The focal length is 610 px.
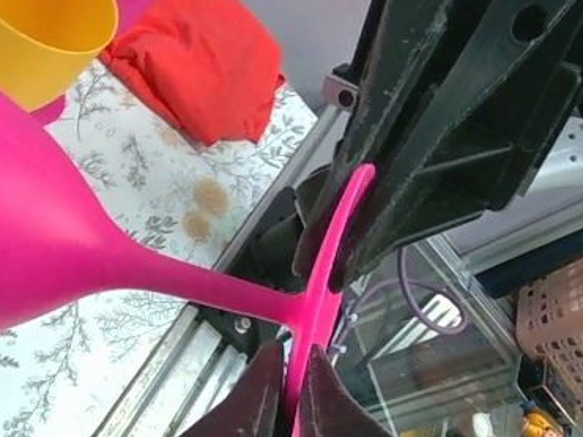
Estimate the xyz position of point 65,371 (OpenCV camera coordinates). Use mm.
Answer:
(-153, 103, 405)

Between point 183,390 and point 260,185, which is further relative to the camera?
point 260,185

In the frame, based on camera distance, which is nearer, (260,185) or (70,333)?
(70,333)

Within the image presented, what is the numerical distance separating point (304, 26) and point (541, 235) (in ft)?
1.33

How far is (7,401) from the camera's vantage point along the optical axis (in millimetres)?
371

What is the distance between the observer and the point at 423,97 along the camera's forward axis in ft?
0.53

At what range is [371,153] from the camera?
15.8 centimetres

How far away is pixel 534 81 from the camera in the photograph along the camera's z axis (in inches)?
6.80

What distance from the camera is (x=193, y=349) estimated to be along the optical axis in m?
0.49

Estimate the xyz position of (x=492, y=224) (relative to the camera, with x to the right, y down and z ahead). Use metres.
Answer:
(0.275, 0.009, 0.837)

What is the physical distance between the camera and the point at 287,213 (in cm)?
61.3

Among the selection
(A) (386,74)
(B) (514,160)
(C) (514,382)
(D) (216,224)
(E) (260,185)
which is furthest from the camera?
(C) (514,382)

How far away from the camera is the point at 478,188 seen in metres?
0.19

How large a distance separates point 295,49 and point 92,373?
51.6 cm

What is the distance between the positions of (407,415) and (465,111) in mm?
579

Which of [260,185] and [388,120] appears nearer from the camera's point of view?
[388,120]

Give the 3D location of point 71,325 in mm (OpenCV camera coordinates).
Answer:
(-154, 75, 425)

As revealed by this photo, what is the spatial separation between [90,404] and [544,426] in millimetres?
604

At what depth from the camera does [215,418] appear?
95mm

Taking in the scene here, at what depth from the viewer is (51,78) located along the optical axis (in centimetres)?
33.1

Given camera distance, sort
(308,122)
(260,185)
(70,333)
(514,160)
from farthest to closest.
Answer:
1. (308,122)
2. (260,185)
3. (70,333)
4. (514,160)

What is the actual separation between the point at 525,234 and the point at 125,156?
54.1 centimetres

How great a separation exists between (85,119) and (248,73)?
0.642 ft
